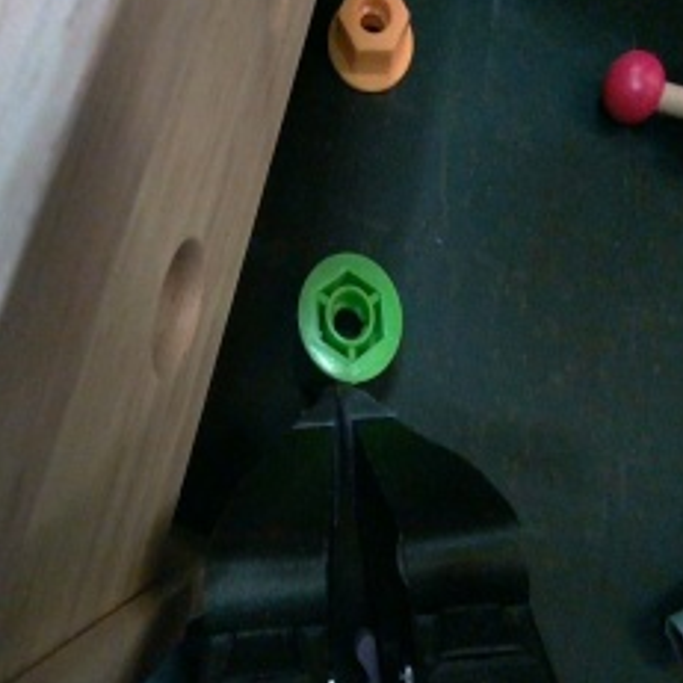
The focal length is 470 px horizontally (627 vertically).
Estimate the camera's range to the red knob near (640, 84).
Roughly 17.1 cm from the viewpoint.

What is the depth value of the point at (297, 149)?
17.7 cm from the camera.

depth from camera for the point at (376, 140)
That's 17.9 cm.

